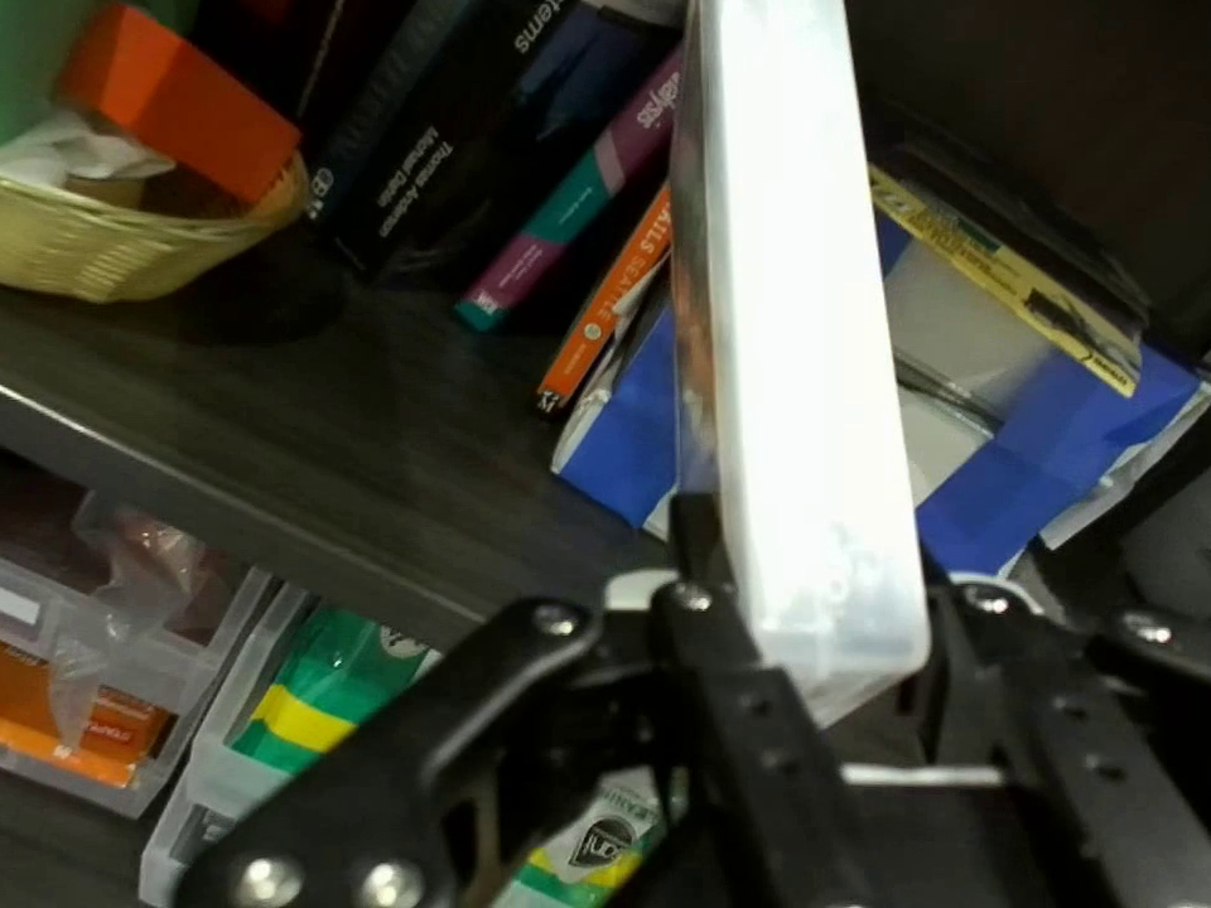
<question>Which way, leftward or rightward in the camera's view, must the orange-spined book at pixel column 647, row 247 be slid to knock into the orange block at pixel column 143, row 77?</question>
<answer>leftward</answer>
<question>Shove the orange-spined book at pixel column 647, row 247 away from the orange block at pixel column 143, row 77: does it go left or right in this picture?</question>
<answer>right</answer>
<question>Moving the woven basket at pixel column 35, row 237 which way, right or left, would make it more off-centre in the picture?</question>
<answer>left</answer>
